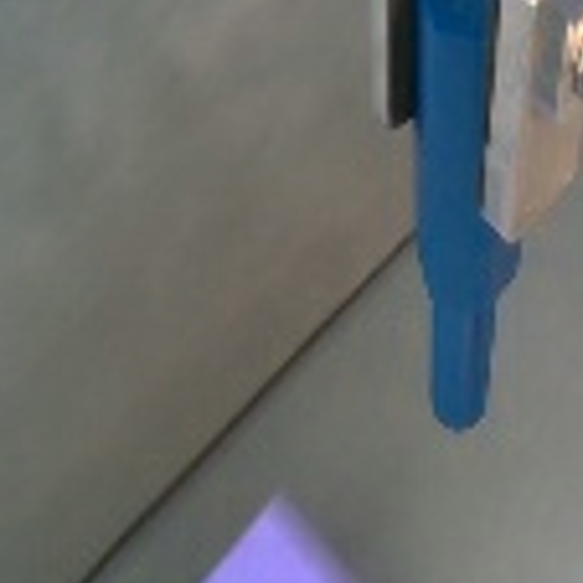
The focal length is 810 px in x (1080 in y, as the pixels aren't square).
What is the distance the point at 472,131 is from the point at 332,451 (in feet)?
1.082

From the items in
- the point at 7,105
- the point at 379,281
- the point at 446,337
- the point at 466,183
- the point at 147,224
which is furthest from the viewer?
the point at 379,281

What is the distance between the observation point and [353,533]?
1.418ft

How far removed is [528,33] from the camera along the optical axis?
0.106m

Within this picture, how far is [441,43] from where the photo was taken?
133 millimetres

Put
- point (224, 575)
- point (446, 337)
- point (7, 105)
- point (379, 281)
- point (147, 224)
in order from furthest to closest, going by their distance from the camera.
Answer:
1. point (379, 281)
2. point (147, 224)
3. point (7, 105)
4. point (224, 575)
5. point (446, 337)

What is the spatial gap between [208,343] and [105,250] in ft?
0.218

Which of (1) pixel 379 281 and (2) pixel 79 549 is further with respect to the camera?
(1) pixel 379 281

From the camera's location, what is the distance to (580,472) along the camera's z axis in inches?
16.96

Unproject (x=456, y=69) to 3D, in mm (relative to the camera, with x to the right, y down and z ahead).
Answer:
(28, -28, 134)

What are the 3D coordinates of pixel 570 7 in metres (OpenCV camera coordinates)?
(0.037, -0.028, 0.103)

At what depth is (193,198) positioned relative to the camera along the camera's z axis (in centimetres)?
45.4

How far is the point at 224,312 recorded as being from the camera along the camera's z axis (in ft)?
1.515

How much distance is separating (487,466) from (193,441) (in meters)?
0.162

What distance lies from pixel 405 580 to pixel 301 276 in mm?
146

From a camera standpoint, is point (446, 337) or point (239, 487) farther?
point (239, 487)

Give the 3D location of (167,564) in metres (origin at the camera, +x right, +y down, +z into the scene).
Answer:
(-0.064, 0.108, 0.438)

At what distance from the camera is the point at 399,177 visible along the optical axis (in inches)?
20.11

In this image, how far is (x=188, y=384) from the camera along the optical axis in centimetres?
45.3

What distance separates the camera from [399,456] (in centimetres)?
45.0

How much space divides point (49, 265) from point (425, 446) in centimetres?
21.0

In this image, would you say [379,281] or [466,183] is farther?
[379,281]

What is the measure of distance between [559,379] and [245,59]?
0.228 m
